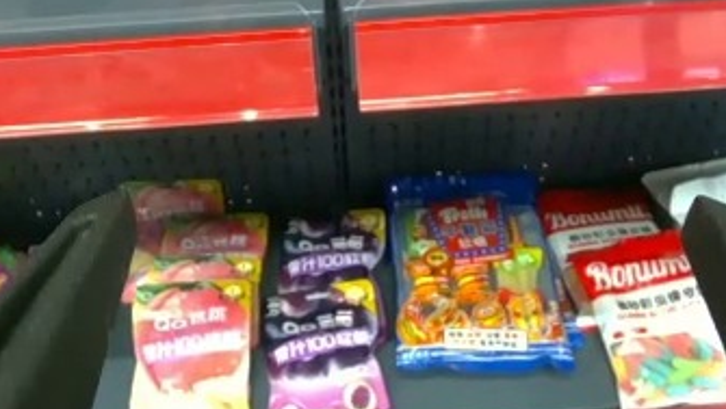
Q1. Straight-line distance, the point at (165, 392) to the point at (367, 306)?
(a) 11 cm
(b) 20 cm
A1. (b) 20 cm

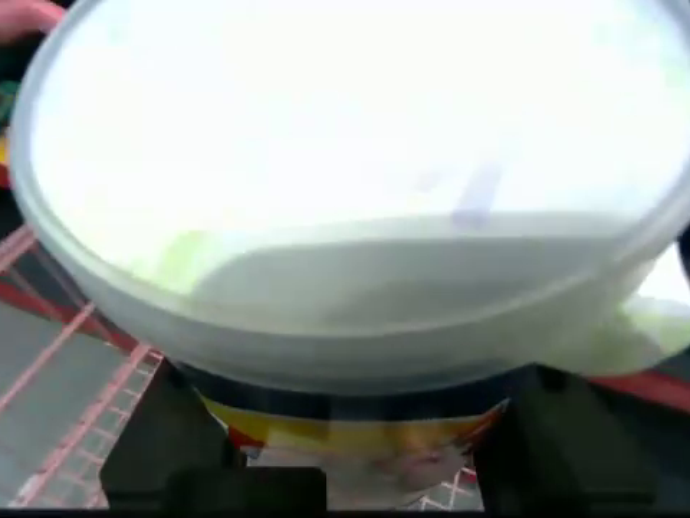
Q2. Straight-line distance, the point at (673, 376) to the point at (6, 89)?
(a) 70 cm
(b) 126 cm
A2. (b) 126 cm

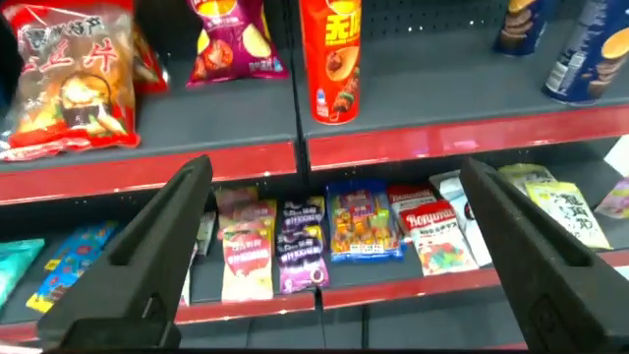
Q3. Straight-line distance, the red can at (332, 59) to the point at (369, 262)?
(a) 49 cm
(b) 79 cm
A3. (a) 49 cm

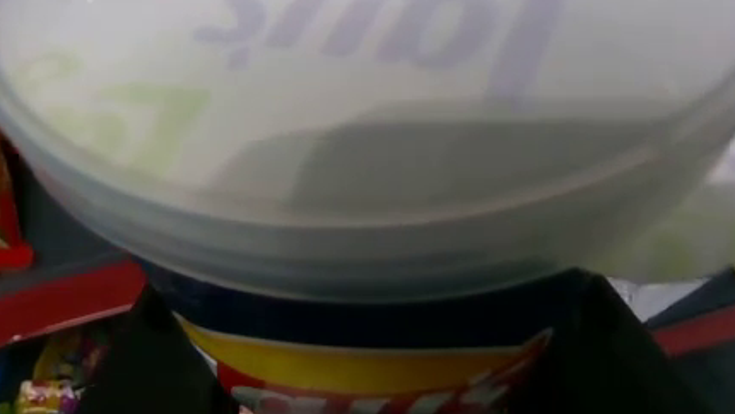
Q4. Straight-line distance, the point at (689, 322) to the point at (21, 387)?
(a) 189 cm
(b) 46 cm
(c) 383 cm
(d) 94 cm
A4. (d) 94 cm

